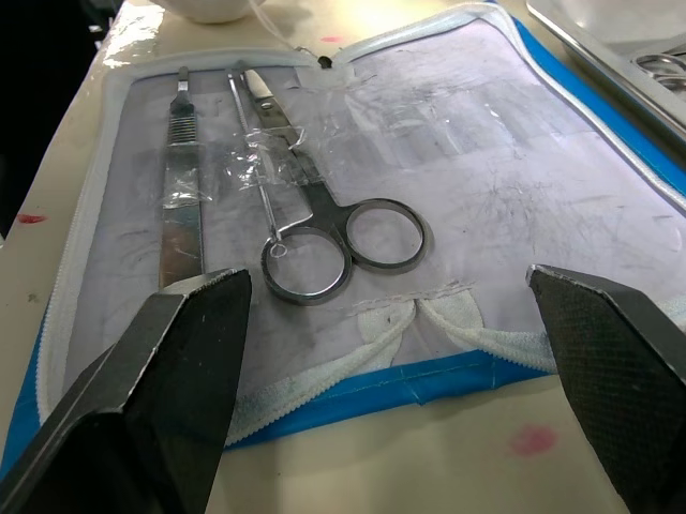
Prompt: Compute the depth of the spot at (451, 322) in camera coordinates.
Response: The camera is 97 millimetres from the spot at (451, 322).

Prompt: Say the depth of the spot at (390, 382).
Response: Roughly 90 millimetres.

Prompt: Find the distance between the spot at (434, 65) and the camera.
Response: Somewhere near 177 millimetres.

